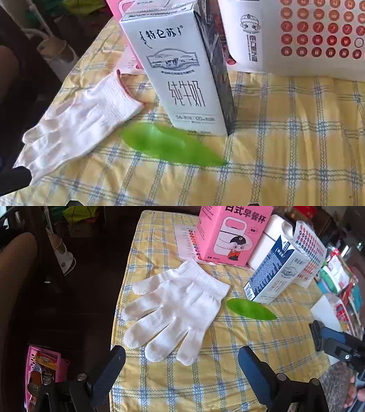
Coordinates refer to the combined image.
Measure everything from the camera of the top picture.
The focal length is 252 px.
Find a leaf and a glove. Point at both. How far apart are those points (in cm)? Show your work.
Leaf: at (169, 145), depth ≈ 23.8 cm
Glove: at (83, 123), depth ≈ 29.7 cm
Offset in the image plane ≈ 10.6 cm
Depth offset = 29.7 - 23.8 = 5.9 cm
Straight-line distance = √(offset in the image plane² + depth offset²) = √(10.6² + 5.9²) = 12.1 cm
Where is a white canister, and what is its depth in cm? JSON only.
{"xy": [236, 3], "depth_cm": 20.0}
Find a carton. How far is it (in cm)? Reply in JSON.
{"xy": [181, 60], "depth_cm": 17.2}
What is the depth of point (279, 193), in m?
0.18
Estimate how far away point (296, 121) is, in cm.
20.8
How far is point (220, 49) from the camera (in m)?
0.19
